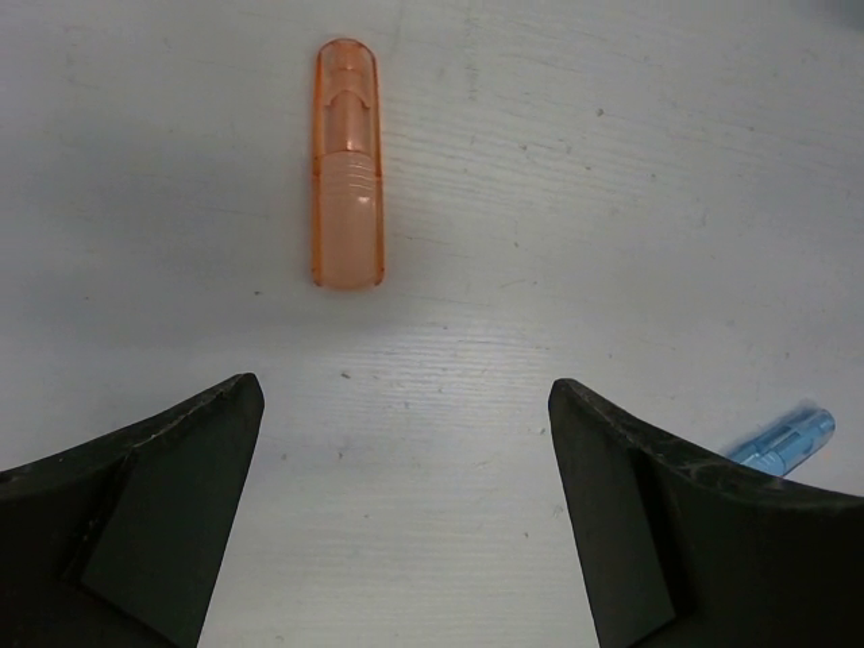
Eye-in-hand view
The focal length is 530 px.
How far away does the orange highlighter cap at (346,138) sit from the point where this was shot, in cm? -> 18.1 centimeters
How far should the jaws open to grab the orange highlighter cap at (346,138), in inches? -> 0.9 inches
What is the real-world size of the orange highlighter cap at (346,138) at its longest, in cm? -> 8.4 centimeters
